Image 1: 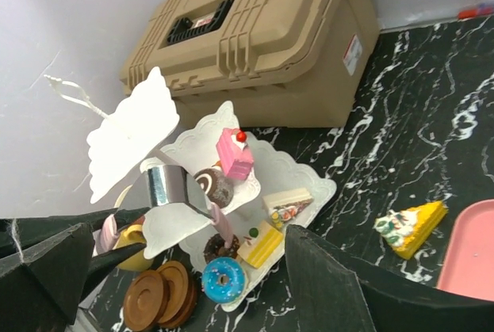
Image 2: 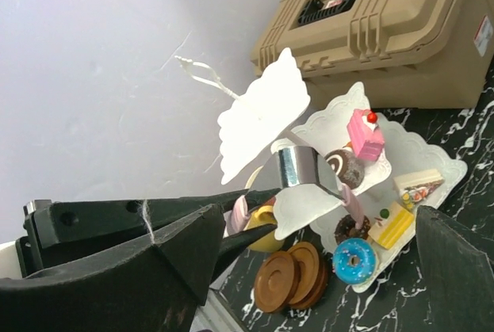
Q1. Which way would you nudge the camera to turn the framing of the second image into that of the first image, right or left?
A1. right

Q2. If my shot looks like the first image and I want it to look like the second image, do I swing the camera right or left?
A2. left

